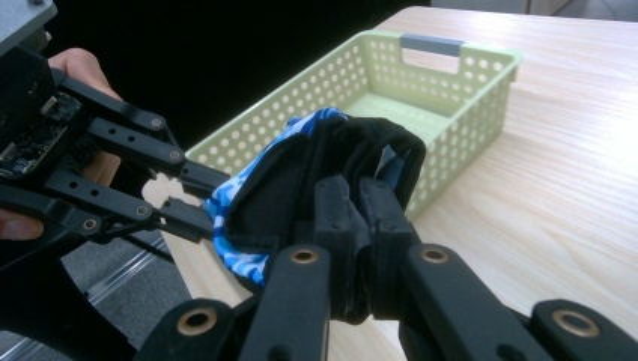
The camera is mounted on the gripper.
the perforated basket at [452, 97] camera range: 372 mm
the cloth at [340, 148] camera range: 97 mm
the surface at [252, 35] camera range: 729 mm
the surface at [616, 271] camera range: 225 mm
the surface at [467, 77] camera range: 344 mm
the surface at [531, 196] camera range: 283 mm
